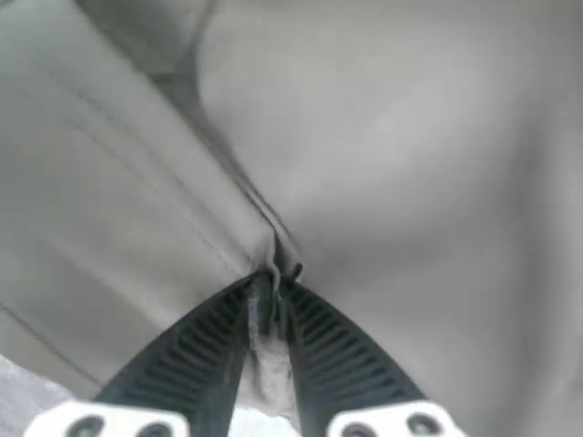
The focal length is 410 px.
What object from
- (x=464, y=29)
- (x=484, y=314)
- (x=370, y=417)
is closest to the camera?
(x=370, y=417)

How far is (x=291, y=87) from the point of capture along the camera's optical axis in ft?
0.40

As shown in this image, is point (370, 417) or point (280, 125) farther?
point (280, 125)

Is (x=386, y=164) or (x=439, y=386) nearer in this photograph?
(x=386, y=164)

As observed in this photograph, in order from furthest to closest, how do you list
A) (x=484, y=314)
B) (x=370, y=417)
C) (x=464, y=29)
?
(x=484, y=314) → (x=464, y=29) → (x=370, y=417)

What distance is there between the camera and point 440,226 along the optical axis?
0.443 ft

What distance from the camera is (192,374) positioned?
8.8 cm

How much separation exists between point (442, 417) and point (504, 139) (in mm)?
87

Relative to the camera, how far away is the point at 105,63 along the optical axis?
0.12 metres

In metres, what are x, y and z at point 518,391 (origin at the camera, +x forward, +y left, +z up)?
(0.159, -0.089, -0.068)

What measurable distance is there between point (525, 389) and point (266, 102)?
0.472ft

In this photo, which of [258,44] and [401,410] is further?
[258,44]

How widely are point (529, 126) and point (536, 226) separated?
0.03 meters

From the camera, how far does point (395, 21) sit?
11.4 cm

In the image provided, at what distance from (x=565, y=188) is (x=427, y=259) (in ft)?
0.15

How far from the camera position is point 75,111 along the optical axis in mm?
122

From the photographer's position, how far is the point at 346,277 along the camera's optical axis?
0.14 meters

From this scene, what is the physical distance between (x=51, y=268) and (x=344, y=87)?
4.35 inches

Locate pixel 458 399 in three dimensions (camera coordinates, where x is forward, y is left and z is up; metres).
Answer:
(0.161, -0.066, -0.071)

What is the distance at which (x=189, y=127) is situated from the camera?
125 millimetres

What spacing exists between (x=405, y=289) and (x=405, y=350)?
2.5cm

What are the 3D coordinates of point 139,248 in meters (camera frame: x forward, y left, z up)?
(0.137, 0.049, -0.011)

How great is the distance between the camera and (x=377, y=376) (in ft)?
0.29
